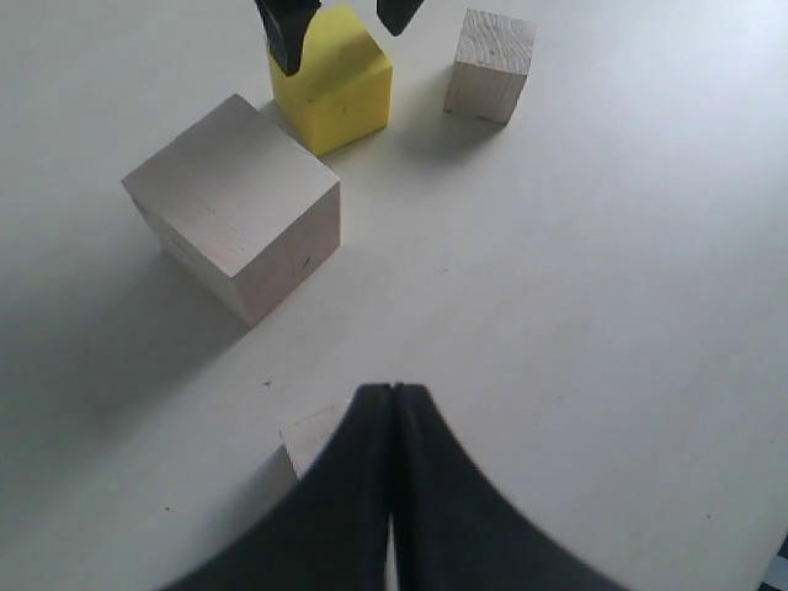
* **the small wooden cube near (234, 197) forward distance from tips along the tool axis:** 20.3 centimeters
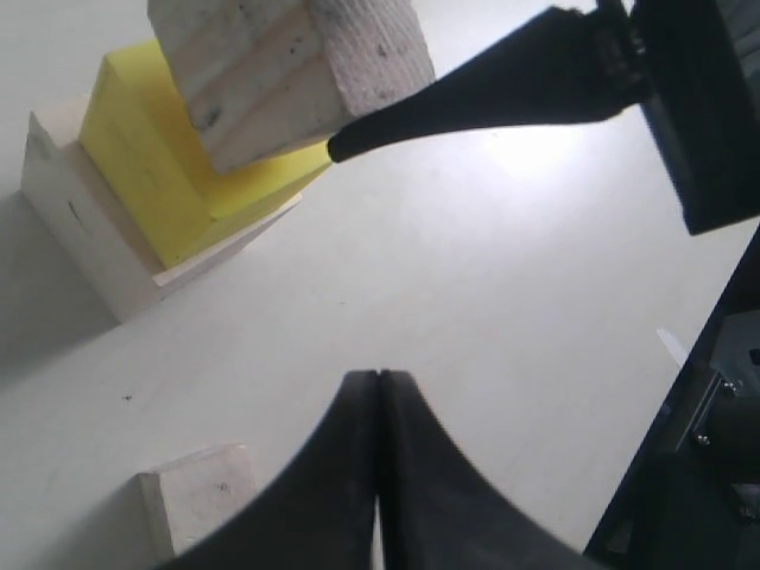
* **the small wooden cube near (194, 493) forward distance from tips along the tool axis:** 9.8 centimeters
